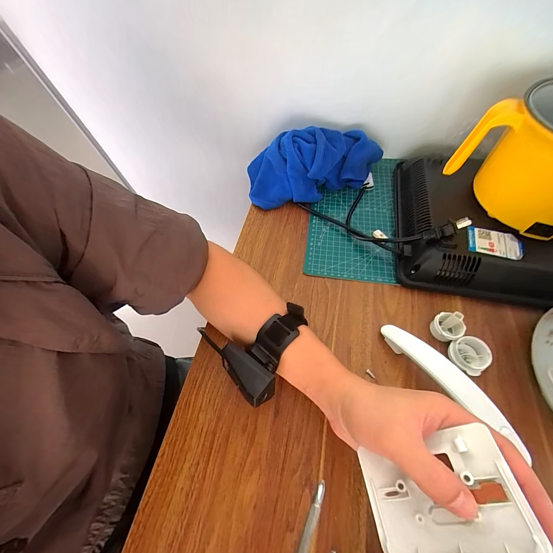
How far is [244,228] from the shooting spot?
0.447m

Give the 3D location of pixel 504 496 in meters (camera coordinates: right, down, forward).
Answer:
(0.147, 0.142, 0.164)

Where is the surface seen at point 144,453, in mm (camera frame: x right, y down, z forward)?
(-174, 233, 340)

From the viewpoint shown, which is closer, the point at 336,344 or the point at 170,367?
the point at 336,344

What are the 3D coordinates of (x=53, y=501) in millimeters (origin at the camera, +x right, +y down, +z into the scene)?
(-181, 183, 212)

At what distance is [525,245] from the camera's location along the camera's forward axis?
1.110 ft

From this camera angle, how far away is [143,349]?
43.7 cm

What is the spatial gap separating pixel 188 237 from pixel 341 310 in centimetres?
22.3

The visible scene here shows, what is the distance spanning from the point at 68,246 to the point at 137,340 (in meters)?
0.305

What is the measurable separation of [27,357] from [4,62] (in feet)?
2.146

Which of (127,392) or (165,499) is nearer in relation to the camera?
(165,499)

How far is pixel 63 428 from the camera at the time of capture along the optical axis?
7.84 inches

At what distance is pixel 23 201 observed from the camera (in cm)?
16.3

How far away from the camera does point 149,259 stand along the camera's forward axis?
24.3 centimetres

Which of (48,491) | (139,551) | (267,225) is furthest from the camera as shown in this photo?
(267,225)

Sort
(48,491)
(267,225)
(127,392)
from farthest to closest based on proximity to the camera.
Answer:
(267,225) → (127,392) → (48,491)

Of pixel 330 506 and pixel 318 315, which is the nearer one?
pixel 330 506

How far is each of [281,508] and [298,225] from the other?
0.374 m

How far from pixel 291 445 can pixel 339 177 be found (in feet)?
1.330

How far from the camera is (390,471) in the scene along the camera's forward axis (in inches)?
8.11

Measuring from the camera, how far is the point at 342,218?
443 millimetres

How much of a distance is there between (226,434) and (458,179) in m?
0.498

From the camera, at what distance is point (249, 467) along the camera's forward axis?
0.901ft
